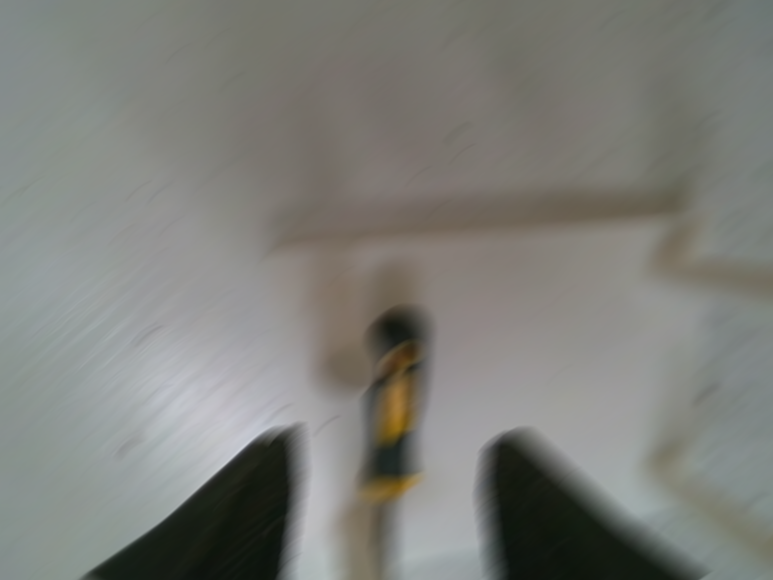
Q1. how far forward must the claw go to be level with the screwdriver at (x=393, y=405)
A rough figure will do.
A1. 4 cm

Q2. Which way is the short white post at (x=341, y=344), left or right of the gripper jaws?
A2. Left

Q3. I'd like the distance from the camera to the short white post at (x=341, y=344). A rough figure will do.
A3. 10 cm

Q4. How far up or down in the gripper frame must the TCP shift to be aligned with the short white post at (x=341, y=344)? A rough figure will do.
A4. Up by 2 cm

